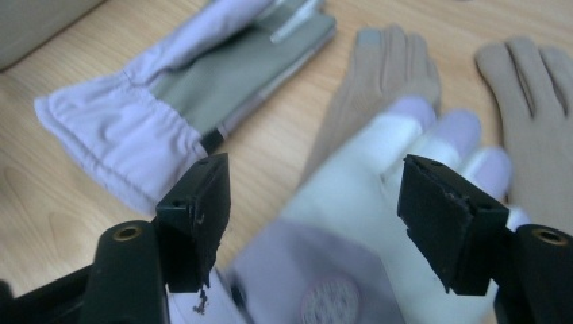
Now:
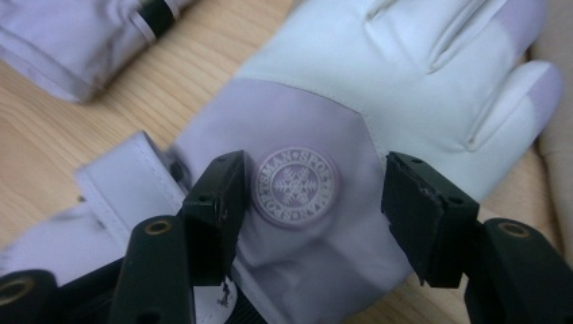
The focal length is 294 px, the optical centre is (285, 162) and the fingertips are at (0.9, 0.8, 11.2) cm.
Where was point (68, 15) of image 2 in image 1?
[150, 152]
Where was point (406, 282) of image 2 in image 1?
out of view
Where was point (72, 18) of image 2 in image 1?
[152, 154]
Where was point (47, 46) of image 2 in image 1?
[136, 179]
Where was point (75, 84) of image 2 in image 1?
[151, 206]
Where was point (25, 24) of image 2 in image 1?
[120, 162]
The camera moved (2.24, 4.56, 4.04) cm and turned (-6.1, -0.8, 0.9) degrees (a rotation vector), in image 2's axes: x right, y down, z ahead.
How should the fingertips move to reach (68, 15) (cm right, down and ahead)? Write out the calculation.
In image 1: (150, 152)
Lens distortion: small
Corrected for the turn = (150, 152) rotated by (6.1, 0.8, -0.9) degrees = (153, 123)
Disparity in y = 123 - 15 = 108 px
Pixels from centre = 123 - 162 = -39 px
Depth = (focal length * move down - pixels from centre * move ahead) / disparity = (294 * 4.56 - (-39) * 4.04) / 108 = (1340.64 - (-157.56)) / 108 = 1498.2 / 108 = 13.9 cm
Right of the camera = (x - centre x) * depth / focal length = (68 - 285) * 13.9 / 294 = -10.3 cm
Down from the camera = (y - centre y) * depth / focal length = (15 - 162) * 13.9 / 294 = -7.0 cm
From the fingertips = (right, down, depth) - fingertips = (-10.3, -7.0, 13.9) - (0.9, 0.8, 11.2) = (-11.2, -7.8, 2.7) cm
If I closed now, would that point be between the fingertips? no
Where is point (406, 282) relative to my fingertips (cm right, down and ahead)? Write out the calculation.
In image 1: out of view, so can't triangulate
Depth by eye ≈ 12.1 cm
Right of the camera = (x - centre x) * depth / focal length = (406 - 285) * 12.1 / 294 = 5.0 cm
Down from the camera = (y - centre y) * depth / focal length = (282 - 162) * 12.1 / 294 = 4.9 cm
From the fingertips = (right, down, depth) - fingertips = (5.0, 4.9, 12.1) - (0.9, 0.8, 11.2) = (4.1, 4.1, 0.9) cm
If I closed now, would that point be between the fingertips? no
